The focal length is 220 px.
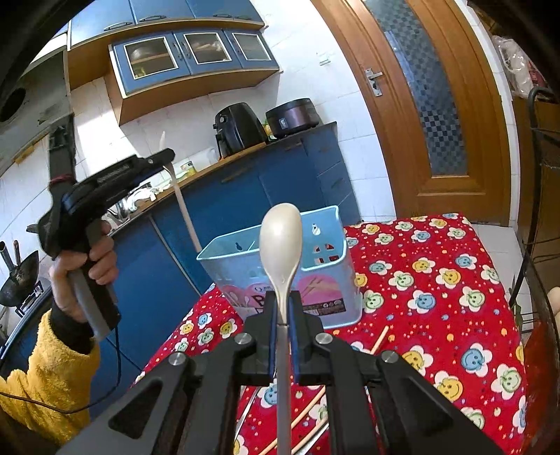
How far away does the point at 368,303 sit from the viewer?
0.901 feet

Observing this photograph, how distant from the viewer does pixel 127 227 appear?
1.791 ft

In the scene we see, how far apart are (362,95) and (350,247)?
1.141 meters

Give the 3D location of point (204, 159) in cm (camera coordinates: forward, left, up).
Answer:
(119.8, 47.0, 51.9)

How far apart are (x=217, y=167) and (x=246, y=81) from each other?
1.028 metres

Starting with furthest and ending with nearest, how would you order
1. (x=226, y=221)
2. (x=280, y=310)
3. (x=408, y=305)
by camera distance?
(x=226, y=221), (x=408, y=305), (x=280, y=310)

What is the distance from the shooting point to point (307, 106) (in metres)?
1.111

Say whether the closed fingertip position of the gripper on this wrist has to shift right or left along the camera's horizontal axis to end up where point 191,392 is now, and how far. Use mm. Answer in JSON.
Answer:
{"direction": "left", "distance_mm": 34}

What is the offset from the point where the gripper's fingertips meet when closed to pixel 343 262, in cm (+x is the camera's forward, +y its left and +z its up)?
(8.8, -6.4, 1.6)

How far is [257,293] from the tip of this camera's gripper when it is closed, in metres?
0.137

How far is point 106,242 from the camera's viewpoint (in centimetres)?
16.4

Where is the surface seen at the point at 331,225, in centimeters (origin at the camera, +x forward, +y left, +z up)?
(25.2, -6.1, 2.1)

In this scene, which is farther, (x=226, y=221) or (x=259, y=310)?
(x=226, y=221)

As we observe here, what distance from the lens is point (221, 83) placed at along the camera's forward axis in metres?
1.058

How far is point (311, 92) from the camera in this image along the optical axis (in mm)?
1210

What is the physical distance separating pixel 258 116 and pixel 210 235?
120.2cm

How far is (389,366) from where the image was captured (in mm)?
61

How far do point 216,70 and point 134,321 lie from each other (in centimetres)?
126.9

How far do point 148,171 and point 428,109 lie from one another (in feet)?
4.395

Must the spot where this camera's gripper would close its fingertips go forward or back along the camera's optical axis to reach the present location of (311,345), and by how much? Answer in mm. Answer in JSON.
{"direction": "back", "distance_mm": 52}

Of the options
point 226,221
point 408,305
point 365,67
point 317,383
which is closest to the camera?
point 317,383

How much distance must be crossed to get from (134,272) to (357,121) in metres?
1.436

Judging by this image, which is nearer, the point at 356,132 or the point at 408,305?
the point at 408,305

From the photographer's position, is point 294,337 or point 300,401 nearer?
point 294,337

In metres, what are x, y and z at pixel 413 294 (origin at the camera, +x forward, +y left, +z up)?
(0.249, -0.183, -0.070)

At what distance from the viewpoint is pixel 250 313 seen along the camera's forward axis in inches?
12.08

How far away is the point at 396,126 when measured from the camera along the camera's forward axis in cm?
100.4
